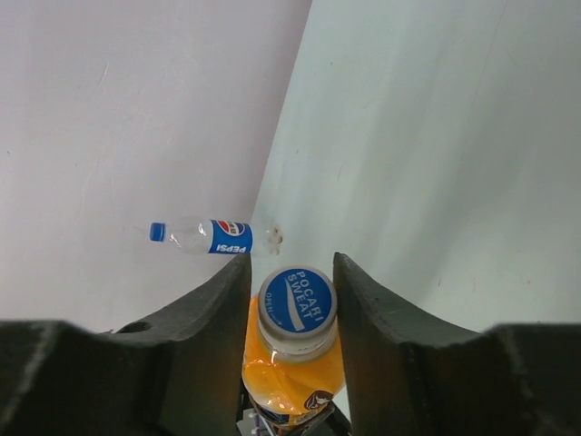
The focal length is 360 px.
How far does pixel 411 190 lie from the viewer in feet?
1.49

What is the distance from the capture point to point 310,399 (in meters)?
0.14

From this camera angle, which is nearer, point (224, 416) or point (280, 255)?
point (224, 416)

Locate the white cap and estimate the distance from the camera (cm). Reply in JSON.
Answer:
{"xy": [297, 309], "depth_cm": 12.2}

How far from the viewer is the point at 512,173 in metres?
0.35

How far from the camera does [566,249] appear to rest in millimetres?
308

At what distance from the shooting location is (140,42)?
2.080 feet

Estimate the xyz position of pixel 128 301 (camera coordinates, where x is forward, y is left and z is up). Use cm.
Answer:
(78.1, 36.8, -17.9)

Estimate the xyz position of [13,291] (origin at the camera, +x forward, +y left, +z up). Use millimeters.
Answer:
(660, 530, -133)

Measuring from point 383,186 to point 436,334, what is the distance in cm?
44.1

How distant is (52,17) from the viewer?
56.3cm

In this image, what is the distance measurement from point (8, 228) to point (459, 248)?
0.73 m

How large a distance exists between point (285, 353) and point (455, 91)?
1.330 feet

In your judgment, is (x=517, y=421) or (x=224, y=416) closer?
(x=517, y=421)

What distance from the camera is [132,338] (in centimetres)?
6.4

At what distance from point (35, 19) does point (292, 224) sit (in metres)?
0.53

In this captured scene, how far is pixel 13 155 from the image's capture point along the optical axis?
595 mm

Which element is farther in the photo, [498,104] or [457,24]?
[457,24]
